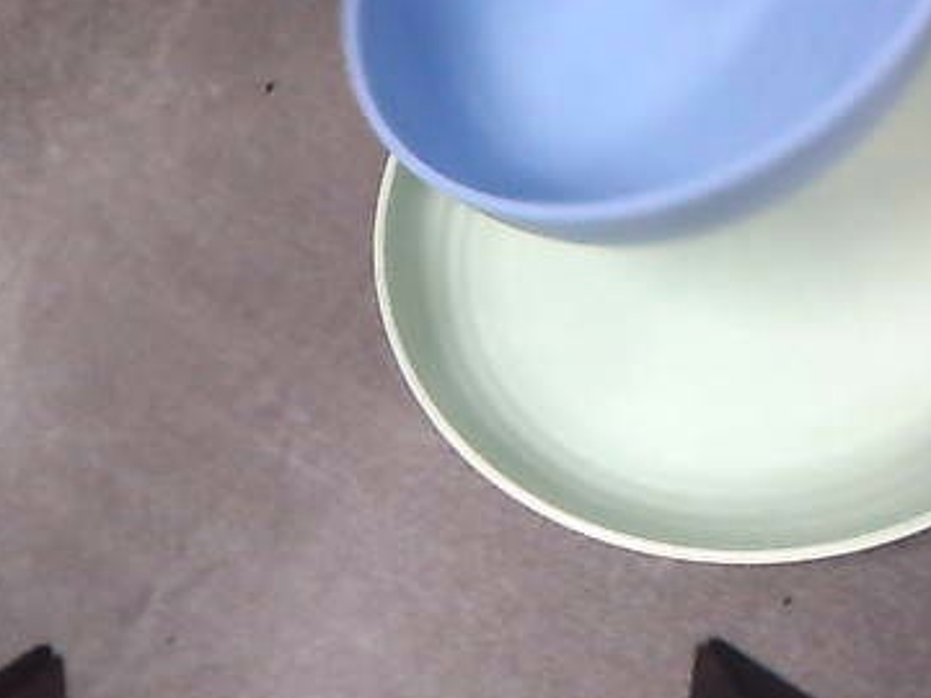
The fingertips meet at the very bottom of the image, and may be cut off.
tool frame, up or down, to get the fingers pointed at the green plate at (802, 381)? down
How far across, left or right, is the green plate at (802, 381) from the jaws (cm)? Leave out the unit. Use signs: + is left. -11.4
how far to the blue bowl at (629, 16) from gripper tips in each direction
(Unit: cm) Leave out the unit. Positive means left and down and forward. [-5.8, -5.7, 18.4]
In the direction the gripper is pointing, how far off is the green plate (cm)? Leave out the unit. 19.1
